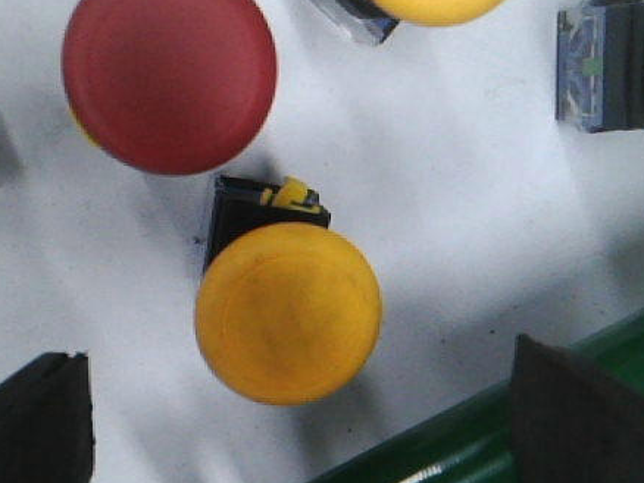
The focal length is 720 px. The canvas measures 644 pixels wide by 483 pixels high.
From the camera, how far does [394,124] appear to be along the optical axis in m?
0.215

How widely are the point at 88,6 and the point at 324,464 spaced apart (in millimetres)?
165

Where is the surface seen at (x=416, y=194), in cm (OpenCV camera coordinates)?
(2.9, -1.4, 22.2)

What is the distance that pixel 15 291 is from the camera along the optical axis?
0.203 metres

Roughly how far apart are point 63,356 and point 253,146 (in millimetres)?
111

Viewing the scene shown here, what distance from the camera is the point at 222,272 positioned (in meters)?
0.141

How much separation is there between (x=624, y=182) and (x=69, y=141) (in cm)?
17.1

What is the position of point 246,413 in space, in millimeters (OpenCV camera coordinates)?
(-24, 54, 227)

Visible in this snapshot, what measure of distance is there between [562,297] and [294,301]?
0.423ft

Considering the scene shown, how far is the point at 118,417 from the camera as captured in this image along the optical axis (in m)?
0.218

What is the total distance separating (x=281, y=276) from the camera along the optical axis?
142mm

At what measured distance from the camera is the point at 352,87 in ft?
0.687

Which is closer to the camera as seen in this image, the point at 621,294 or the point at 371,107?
the point at 371,107

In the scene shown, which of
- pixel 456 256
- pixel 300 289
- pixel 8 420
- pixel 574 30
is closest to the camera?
pixel 8 420

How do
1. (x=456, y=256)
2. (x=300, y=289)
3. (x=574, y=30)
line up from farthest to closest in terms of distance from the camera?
(x=456, y=256), (x=574, y=30), (x=300, y=289)

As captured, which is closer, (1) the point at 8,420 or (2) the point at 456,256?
(1) the point at 8,420

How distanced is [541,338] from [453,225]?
5.1 centimetres

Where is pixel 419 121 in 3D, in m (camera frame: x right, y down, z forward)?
(0.029, -0.036, 0.216)

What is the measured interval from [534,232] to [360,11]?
0.097m

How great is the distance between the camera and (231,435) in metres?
0.227

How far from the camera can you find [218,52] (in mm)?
128

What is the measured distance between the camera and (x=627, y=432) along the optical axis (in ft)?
0.282

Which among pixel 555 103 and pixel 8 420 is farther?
pixel 555 103
